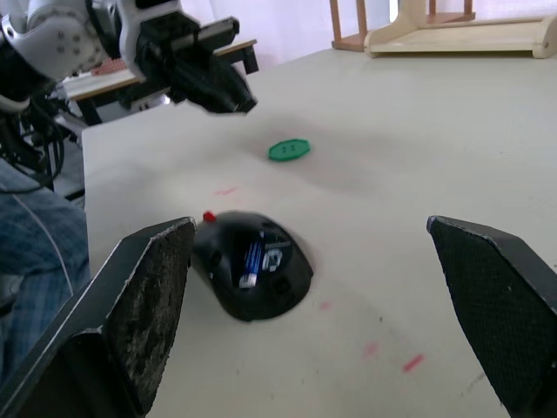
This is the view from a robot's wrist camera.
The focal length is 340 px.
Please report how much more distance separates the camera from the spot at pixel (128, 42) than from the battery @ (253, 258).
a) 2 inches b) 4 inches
a
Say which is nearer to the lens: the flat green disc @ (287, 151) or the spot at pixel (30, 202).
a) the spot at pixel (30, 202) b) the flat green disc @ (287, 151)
b
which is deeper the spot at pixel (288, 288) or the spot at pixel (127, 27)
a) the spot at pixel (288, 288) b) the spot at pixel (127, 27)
b
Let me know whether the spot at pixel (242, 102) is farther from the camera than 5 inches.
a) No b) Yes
b
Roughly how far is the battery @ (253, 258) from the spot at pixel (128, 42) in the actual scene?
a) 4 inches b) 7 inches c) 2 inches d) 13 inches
b
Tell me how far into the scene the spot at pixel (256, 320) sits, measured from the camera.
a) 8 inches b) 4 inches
a
